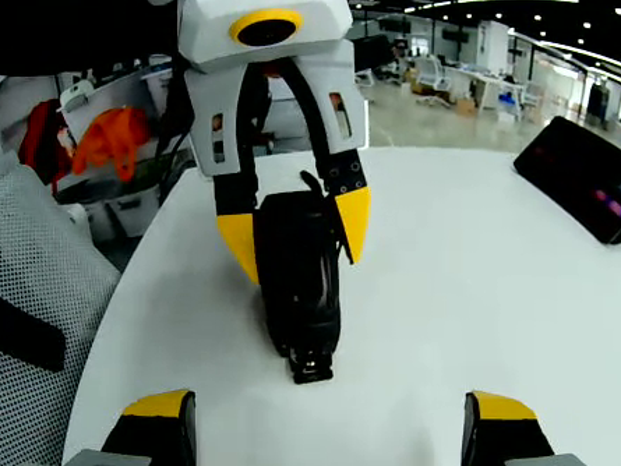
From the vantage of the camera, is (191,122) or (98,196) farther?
(98,196)

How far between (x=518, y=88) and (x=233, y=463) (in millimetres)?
5120

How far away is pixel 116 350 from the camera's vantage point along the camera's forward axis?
0.188m

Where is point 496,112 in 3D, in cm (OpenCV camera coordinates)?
(267.9, -182.8, 346.5)

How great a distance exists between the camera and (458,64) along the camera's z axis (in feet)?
13.162

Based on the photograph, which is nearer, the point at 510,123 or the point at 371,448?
the point at 371,448

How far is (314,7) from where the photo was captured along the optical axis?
0.097 m

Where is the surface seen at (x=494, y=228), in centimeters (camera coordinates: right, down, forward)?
(20.0, -0.8, 27.8)

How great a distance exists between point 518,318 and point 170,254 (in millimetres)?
329

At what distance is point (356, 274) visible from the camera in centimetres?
24.4

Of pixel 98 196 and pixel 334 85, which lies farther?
pixel 98 196

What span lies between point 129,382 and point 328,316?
15.7 centimetres

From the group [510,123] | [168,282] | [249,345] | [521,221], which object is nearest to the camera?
[249,345]

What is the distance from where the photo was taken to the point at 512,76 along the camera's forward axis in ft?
12.092

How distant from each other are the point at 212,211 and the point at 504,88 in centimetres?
469.3

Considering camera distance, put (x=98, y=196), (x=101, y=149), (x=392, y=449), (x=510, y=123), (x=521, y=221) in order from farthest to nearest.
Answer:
1. (x=510, y=123)
2. (x=98, y=196)
3. (x=101, y=149)
4. (x=521, y=221)
5. (x=392, y=449)

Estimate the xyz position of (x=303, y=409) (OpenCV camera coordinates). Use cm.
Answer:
(-0.6, 10.4, 15.3)

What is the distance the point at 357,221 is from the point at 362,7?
603.8 centimetres

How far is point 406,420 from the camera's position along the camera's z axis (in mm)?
140

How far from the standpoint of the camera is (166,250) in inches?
11.51

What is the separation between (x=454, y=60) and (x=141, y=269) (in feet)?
19.390

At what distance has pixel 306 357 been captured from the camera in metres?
0.165

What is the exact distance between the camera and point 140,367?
177mm
